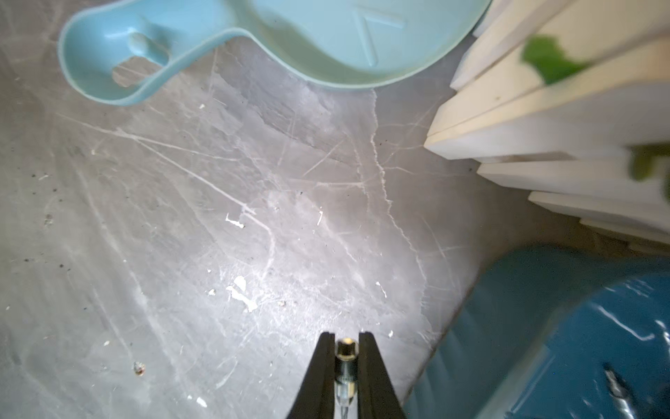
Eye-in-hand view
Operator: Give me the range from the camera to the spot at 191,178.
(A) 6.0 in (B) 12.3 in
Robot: (A) 6.0 in
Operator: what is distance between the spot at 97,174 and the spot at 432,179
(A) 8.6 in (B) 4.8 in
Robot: (A) 8.6 in
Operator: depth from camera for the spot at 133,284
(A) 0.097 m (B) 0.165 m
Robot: (B) 0.165 m
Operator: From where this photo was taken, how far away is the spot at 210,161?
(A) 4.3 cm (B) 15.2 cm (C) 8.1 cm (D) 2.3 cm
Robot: (B) 15.2 cm
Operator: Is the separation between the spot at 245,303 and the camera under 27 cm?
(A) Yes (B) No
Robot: (A) Yes
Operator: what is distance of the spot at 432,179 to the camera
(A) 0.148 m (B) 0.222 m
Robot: (A) 0.148 m
